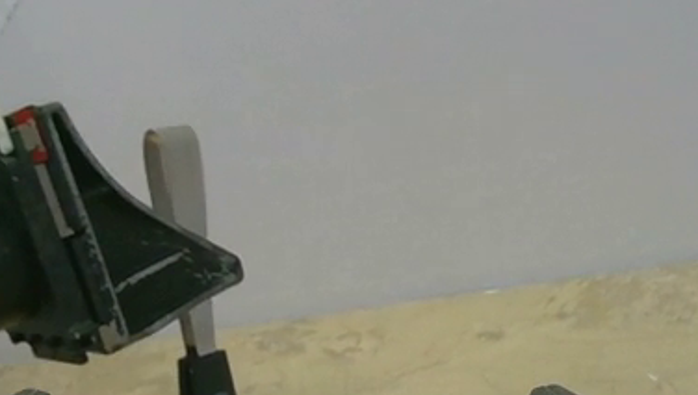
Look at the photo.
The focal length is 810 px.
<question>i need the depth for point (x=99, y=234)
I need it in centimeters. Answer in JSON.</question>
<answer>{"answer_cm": 31.6}</answer>
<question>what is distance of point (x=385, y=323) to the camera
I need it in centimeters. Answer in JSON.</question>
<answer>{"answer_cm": 70.0}</answer>
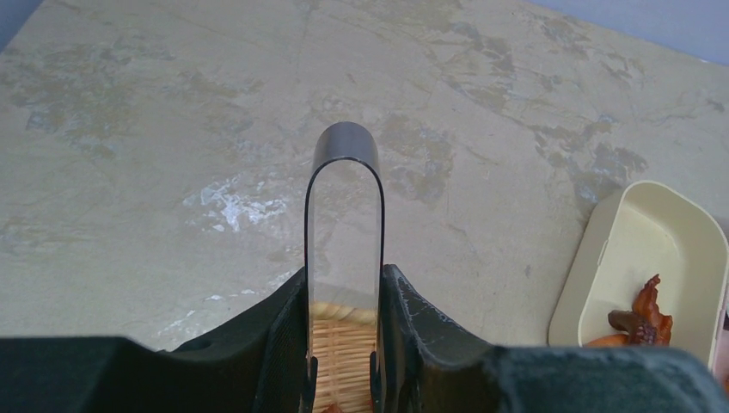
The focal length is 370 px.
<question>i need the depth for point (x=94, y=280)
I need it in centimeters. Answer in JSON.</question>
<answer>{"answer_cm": 25.6}</answer>
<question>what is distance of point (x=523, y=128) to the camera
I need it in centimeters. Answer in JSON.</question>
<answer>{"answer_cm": 36.9}</answer>
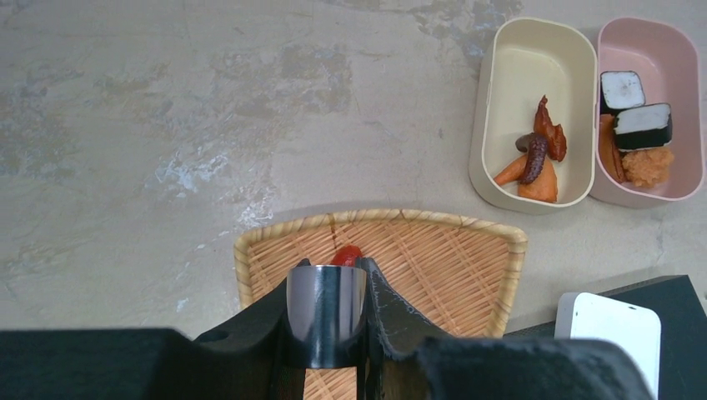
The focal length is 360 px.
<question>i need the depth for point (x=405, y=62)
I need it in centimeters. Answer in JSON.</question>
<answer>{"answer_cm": 37.9}</answer>
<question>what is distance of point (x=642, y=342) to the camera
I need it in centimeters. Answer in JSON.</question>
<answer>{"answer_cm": 27.3}</answer>
